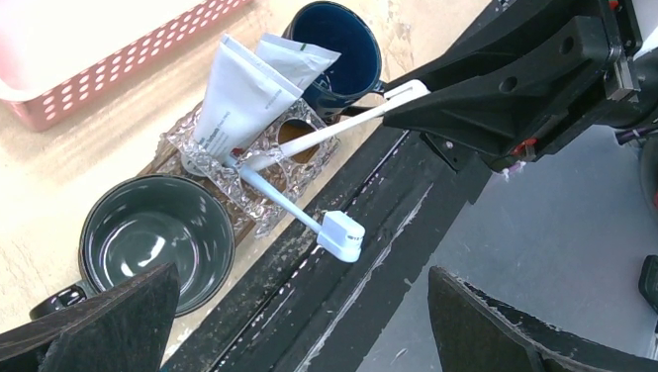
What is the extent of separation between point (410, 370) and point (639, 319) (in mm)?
438

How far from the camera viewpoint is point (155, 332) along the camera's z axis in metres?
0.125

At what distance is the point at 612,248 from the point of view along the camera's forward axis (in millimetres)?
655

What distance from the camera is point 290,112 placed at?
33.2 centimetres

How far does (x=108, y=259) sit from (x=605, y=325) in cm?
64.6

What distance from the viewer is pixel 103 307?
0.324ft

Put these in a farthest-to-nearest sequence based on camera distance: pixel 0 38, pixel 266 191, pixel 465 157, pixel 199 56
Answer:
1. pixel 465 157
2. pixel 199 56
3. pixel 0 38
4. pixel 266 191

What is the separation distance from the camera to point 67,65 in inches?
14.37

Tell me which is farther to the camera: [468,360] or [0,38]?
[0,38]

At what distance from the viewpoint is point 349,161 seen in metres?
0.483

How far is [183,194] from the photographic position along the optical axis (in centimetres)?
28.6

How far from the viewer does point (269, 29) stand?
47.3 cm

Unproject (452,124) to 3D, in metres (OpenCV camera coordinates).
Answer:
(0.077, -0.038, 0.270)

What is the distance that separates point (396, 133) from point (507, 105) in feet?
0.913

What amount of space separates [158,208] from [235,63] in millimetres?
135

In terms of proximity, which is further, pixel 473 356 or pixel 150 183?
pixel 150 183

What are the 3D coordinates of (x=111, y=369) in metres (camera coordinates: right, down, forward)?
(-0.052, 0.043, 0.098)

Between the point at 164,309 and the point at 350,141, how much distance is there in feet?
1.236

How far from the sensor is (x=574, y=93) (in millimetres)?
212

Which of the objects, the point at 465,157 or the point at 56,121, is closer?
the point at 56,121

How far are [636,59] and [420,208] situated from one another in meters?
0.308

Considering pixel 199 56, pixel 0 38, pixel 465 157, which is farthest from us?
pixel 465 157

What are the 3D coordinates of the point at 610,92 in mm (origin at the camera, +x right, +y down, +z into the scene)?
(129, -43, 198)
